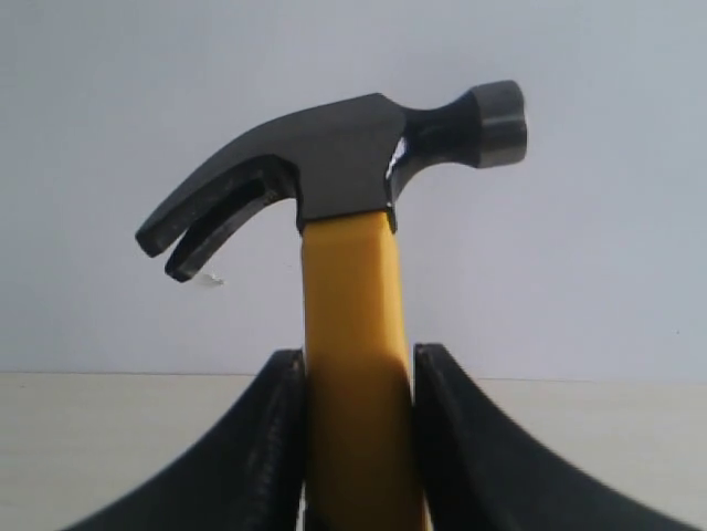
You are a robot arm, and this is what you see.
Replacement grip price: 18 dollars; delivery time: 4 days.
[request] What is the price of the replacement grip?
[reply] 18 dollars
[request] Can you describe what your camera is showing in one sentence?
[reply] A claw hammer with a dark head and a yellow-orange handle is held upright between two dark gripper fingers, in front of a plain pale wall and a light surface.
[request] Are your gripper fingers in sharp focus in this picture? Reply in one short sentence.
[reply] No, the gripper fingers look blurry.
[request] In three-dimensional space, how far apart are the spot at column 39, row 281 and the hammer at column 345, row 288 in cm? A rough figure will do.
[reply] 51
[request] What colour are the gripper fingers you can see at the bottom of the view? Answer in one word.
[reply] Black
